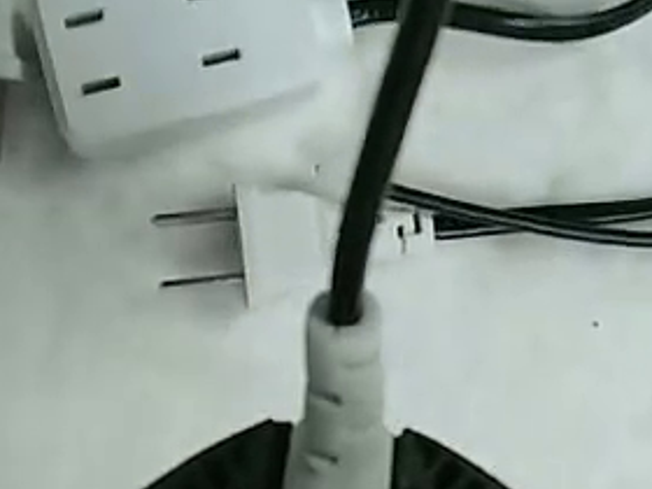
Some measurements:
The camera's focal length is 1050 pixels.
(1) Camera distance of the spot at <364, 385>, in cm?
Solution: approx. 11 centimeters
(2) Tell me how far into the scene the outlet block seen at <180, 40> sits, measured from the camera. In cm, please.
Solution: approx. 19 centimeters
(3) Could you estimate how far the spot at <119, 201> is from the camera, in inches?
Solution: approx. 8 inches
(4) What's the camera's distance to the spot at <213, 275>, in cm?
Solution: approx. 21 centimeters
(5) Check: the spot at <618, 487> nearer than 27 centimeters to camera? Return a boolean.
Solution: true
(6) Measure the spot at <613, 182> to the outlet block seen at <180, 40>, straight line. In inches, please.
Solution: approx. 3 inches
